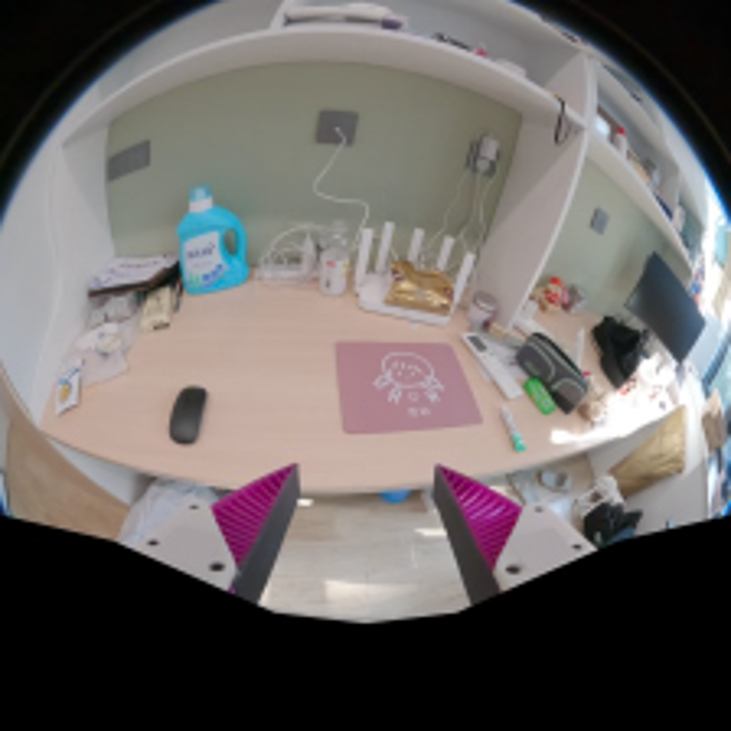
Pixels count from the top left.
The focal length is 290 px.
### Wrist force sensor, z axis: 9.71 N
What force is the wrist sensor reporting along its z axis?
9.71 N

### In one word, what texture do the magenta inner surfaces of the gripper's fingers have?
Ridged

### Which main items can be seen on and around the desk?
There is a blue jug, a black mouse, a pink mat with a white drawing, a white router with antennas, a dark zippered pouch and a monitor.

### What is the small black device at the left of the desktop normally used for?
Moving a computer's cursor

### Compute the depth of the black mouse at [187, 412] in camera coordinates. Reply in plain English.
The black mouse at [187, 412] has a depth from the camera of 15.2 inches.

